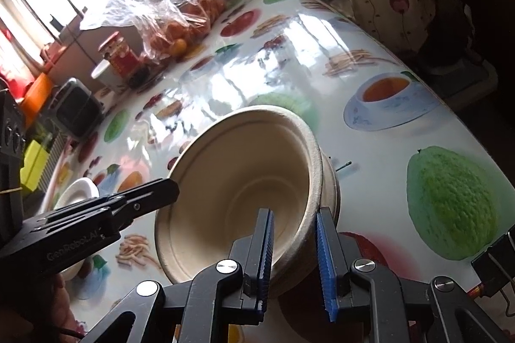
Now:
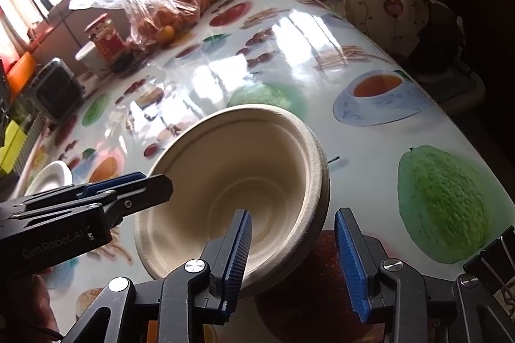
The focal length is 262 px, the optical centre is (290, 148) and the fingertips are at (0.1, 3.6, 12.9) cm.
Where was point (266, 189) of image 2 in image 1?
[280, 188]
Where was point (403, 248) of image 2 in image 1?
[412, 248]
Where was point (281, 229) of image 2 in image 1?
[294, 228]
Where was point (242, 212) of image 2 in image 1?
[266, 211]
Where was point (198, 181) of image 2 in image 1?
[215, 184]
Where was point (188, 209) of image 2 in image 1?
[207, 213]
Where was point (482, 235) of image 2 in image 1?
[489, 231]
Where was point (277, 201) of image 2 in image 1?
[291, 200]
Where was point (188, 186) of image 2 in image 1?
[205, 190]
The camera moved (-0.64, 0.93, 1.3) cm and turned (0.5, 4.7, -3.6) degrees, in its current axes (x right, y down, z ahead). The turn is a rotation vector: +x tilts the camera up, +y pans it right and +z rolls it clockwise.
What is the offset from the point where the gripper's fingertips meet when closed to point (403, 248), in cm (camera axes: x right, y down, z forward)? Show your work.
Same point in image 1: (412, 248)
Lens distortion: too large to triangulate
Depth ≈ 14.9 cm
Right of the camera ≈ 7.3 cm
Down from the camera ≈ 6.5 cm
From the fingertips = (right, down, depth) − fingertips = (7.3, 6.5, 14.9) − (0.1, 3.6, 12.9) = (7.2, 2.9, 2.0) cm
Between the fingers? no
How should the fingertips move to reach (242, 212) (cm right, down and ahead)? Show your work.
Same point in image 1: (266, 211)
Lens distortion: small
Without the rotation = (266, 211) rotated by (-0.5, -4.7, 3.6) degrees = (240, 212)
Shift in x = 240 − 242 = -2 px, too small to triangulate
Depth ≈ 11.2 cm
Right of the camera ≈ -2.1 cm
Down from the camera ≈ 2.9 cm
From the fingertips = (right, down, depth) − fingertips = (-2.1, 2.9, 11.2) − (0.1, 3.6, 12.9) = (-2.2, -0.7, -1.7) cm
Between the fingers? maybe
